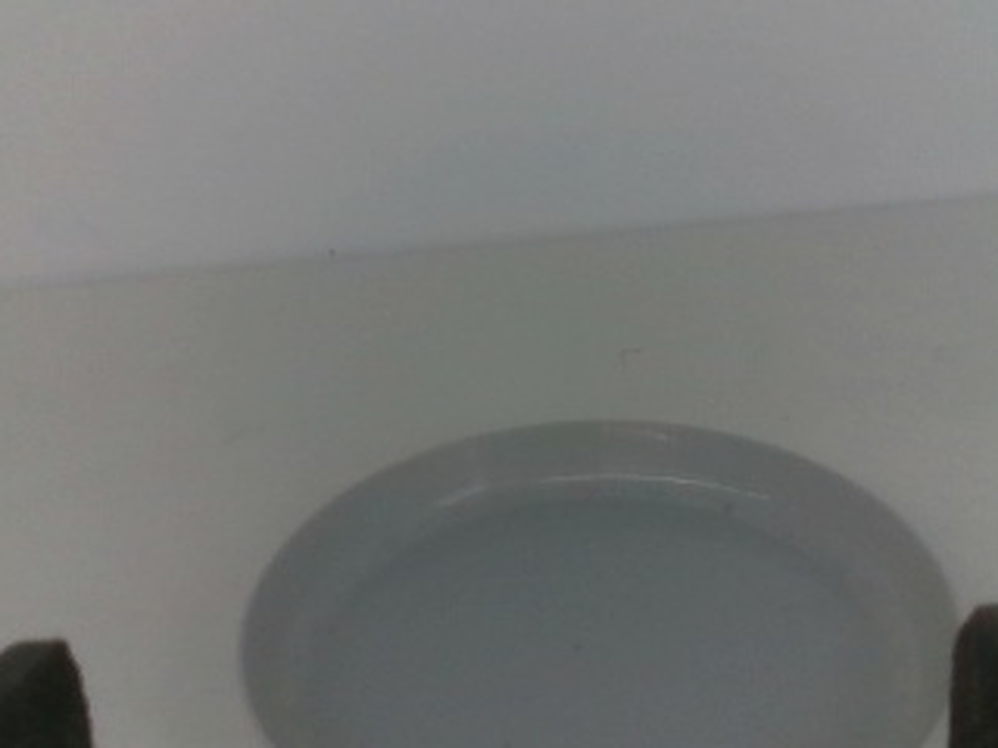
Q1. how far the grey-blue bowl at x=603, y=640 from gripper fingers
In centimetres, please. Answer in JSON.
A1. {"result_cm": 27.3}

